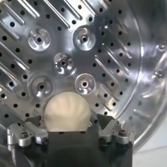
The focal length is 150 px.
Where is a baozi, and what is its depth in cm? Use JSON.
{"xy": [66, 111], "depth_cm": 24.2}
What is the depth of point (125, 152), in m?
0.141
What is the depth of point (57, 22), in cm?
22.8
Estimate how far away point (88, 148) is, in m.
0.143
